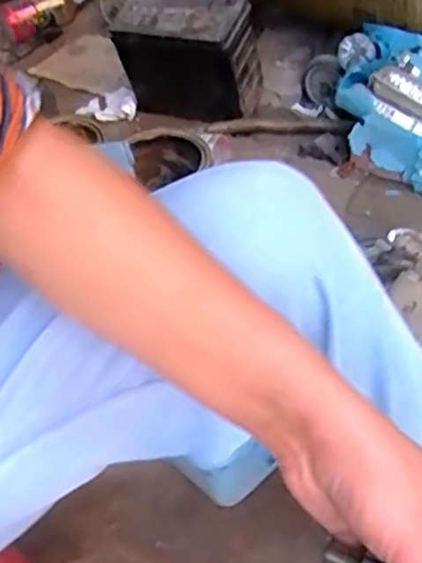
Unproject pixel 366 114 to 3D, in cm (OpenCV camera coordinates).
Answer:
(25.0, -26.7, 101.0)

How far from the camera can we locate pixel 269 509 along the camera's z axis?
0.699 metres

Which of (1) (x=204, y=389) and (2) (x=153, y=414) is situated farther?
(2) (x=153, y=414)

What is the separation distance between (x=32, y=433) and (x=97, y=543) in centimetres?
36.3

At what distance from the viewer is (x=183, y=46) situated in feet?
3.578

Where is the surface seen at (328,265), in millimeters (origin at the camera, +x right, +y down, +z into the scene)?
(74, -10, 395)

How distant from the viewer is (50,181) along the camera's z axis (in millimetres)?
330

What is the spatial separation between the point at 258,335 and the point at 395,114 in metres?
0.809

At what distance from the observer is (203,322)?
306 millimetres

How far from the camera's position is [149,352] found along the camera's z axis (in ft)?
1.077

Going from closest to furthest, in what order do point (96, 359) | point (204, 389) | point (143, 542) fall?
point (204, 389) < point (96, 359) < point (143, 542)

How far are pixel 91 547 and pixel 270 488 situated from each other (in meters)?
0.204

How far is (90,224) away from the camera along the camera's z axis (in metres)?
0.327

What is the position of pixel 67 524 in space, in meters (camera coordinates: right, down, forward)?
(-0.157, 0.270, 0.714)

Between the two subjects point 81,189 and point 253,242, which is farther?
point 253,242

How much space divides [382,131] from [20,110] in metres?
0.790

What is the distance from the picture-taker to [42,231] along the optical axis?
33.3cm

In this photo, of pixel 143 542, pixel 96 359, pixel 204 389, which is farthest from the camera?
pixel 143 542

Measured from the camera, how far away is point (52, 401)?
15.42 inches

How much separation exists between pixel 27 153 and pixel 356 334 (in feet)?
0.752

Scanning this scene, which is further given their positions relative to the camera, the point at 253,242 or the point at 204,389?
the point at 253,242

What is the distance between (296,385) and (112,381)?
0.143 m

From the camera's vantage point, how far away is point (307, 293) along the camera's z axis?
39.6cm
